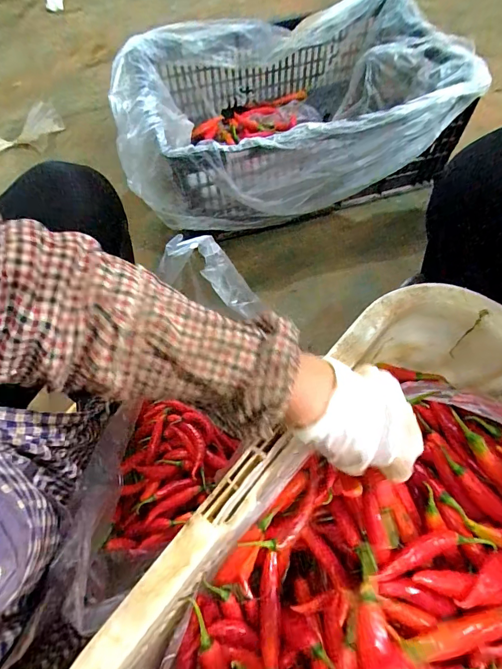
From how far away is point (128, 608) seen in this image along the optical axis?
0.253 metres

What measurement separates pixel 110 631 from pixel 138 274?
0.229 m

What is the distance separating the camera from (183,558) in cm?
26.5

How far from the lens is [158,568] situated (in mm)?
264

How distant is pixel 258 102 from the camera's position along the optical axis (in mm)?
1094

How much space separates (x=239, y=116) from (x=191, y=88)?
158mm

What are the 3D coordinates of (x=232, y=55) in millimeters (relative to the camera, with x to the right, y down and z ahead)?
(-48, -732, 999)

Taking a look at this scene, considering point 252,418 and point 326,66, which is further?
point 326,66

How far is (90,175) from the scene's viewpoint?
1.245 ft

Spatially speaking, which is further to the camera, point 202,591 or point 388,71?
point 388,71

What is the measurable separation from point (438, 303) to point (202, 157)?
497 millimetres

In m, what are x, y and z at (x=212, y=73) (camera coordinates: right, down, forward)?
(-0.105, -0.710, 1.034)

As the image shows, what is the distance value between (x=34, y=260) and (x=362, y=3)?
110.5 cm

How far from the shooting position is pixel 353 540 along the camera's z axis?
0.367m

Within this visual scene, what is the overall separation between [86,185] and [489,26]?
1.651 meters

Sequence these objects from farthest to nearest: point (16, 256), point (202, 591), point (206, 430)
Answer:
point (206, 430), point (202, 591), point (16, 256)

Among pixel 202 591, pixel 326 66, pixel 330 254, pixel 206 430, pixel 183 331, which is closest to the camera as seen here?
pixel 183 331

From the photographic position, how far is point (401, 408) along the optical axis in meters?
0.287

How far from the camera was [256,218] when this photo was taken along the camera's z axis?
82.2cm

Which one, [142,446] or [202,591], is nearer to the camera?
[202,591]

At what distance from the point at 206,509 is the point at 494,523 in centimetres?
27.1

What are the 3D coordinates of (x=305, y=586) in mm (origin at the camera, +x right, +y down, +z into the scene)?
(54, 250, 391)

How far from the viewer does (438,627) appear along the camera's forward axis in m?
0.331
